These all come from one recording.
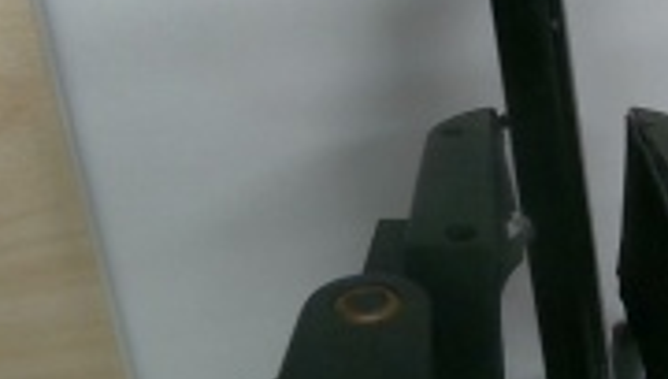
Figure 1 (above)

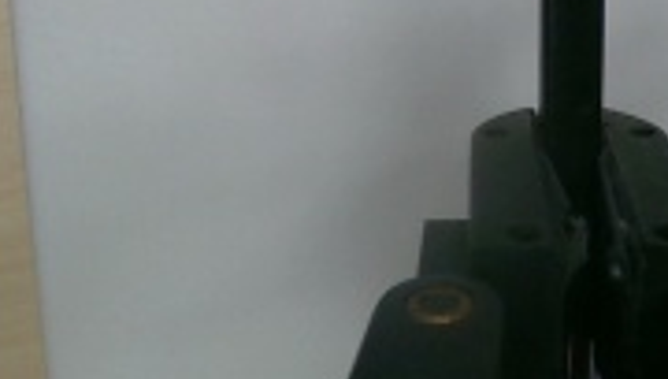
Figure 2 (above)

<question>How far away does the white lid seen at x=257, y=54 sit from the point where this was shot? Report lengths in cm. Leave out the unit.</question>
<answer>17</answer>
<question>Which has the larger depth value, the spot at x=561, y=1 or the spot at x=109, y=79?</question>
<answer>spot at x=109, y=79</answer>
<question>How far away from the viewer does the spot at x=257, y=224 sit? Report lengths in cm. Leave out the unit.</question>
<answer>18</answer>
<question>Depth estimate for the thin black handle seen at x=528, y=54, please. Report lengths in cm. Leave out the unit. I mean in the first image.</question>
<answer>8</answer>
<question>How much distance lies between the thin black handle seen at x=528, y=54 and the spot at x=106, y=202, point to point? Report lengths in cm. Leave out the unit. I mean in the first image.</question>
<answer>10</answer>
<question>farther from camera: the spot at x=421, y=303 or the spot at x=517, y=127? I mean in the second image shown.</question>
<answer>spot at x=517, y=127</answer>
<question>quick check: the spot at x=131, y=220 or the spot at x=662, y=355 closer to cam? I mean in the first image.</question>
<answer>spot at x=662, y=355</answer>
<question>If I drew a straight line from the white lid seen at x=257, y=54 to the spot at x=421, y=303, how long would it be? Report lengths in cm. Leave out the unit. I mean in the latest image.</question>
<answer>10</answer>
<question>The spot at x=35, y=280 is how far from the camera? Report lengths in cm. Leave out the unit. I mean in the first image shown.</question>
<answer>16</answer>
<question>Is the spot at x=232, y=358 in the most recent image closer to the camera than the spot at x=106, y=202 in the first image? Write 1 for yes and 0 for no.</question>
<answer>0</answer>
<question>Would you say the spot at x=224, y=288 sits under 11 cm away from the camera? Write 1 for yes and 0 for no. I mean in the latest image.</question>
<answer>0</answer>
